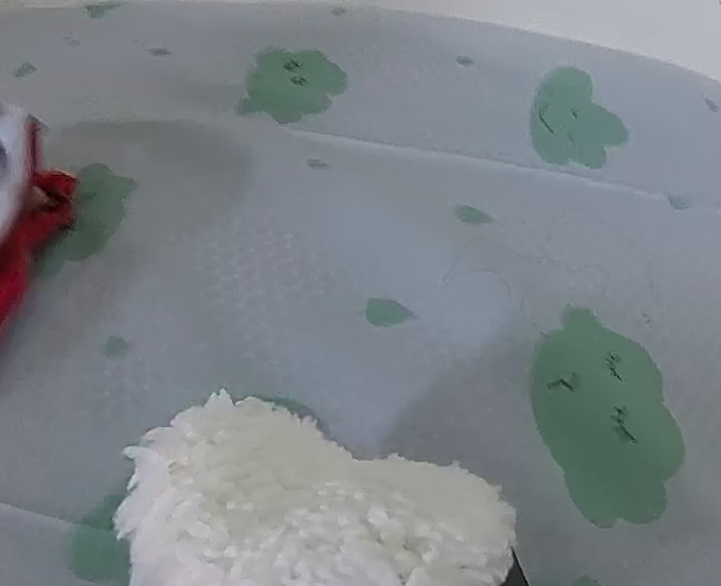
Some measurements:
- 50cm: is the spot at pixel (105, 160) farther than that from the camera?
- No.
- Relative to the camera, is the spot at pixel (707, 387) farther off than the spot at pixel (191, 491)?
- Yes.
- Tell me how far into the scene the spot at pixel (533, 377) sits, measured from the camera.
- 16.2cm.
